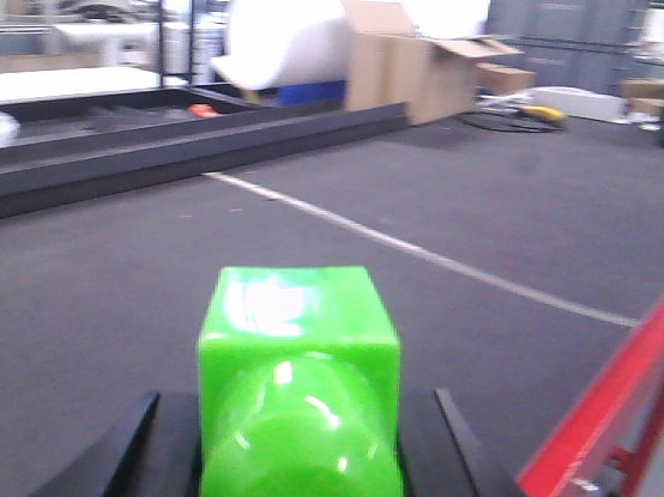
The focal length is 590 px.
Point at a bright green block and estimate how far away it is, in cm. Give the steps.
Pixel: (301, 347)
Edge pixels: (201, 423), (395, 420)
Span in pixels = √((395 − 201)² + (423 − 420)²) = 194 px
Physical span ≈ 3.2 cm
Distance = focal length × physical span ÷ span in pixels = 590 × 3.2 ÷ 194 = 9.7 cm
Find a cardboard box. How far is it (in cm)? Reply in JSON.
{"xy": [397, 66], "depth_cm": 178.4}
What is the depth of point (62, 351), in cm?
65.4
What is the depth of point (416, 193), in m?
1.198
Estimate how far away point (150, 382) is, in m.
0.613
